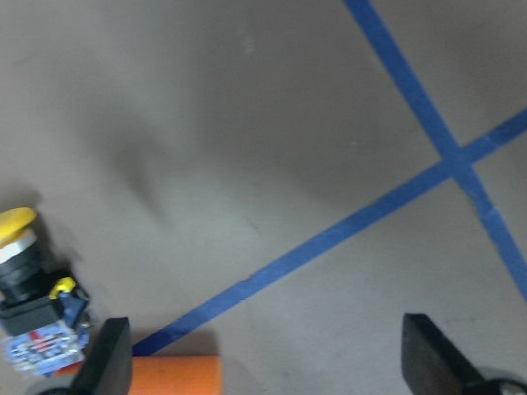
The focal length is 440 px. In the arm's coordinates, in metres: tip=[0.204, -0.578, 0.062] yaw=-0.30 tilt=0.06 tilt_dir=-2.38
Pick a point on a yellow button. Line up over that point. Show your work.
Yellow button: at (5, 227)
Spot straight below the gripper: (256, 256)
Error right in the image ≈ -0.113 m
Error up in the image ≈ 0.026 m
Image right, in the arm's axes = (cos(yaw), sin(yaw)) = (cos(-0.30), sin(-0.30)) = (0.955, -0.296)
Image up, in the arm's axes = (-sin(yaw), cos(yaw)) = (0.296, 0.955)
Move = error right × image right + error up × image up = -0.113 × (0.955, -0.296) + 0.026 × (0.296, 0.955) = (-0.100, 0.058) m
Goal = tip + move = (0.204, -0.578) + (-0.100, 0.058) = (0.104, -0.520) m
Length of the move = √((-0.100)² + 0.058²) = 0.116 m
Already lined up (within 0.02 m)? 0.116 ≥ 0.02, so no
